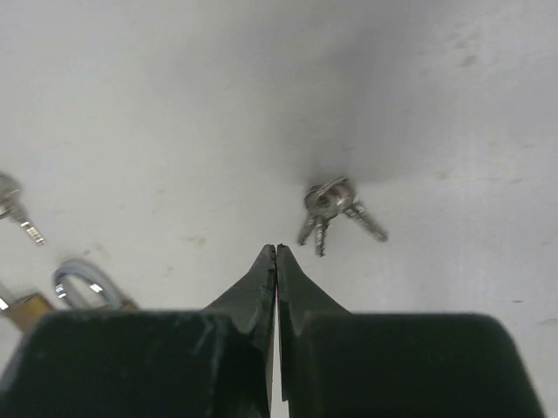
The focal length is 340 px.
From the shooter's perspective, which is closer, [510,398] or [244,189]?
[510,398]

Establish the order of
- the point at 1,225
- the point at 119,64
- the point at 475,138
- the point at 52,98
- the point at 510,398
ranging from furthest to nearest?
the point at 1,225, the point at 52,98, the point at 119,64, the point at 475,138, the point at 510,398

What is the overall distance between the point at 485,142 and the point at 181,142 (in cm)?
14.7

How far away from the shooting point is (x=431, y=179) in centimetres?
15.7

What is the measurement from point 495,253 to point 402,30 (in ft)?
0.376

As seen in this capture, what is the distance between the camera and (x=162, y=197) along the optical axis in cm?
20.8

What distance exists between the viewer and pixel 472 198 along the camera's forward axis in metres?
0.156

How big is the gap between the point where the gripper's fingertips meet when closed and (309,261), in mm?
57

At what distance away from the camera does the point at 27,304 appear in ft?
0.997

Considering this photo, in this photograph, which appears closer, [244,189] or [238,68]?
[238,68]

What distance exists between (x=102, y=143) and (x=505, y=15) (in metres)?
0.205

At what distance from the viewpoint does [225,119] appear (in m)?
0.170

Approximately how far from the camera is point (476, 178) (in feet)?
0.494

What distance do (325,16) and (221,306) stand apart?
0.119 metres

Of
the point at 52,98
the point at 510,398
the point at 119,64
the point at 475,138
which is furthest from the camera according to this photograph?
the point at 52,98

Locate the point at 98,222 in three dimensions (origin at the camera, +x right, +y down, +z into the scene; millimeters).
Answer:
(-128, 8, 237)

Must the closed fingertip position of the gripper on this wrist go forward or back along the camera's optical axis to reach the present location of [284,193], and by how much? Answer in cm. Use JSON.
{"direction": "forward", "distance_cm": 3.3}

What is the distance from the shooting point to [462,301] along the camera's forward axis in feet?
0.610

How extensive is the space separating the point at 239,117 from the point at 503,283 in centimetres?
15.9

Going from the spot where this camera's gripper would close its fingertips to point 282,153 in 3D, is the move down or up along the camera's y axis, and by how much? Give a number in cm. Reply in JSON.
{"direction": "up", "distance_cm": 4.7}

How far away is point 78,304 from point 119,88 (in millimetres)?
211

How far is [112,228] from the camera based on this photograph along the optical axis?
0.776ft

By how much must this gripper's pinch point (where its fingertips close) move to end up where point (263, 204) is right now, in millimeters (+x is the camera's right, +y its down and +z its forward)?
(-8, -22, 40)

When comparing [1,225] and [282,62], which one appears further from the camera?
[1,225]

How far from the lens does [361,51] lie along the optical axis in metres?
0.138

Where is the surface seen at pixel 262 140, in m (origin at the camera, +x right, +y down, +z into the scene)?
(-0.009, -0.036, 0.171)

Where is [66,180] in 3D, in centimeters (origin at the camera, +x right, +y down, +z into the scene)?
(-14.3, -2.1, 22.5)
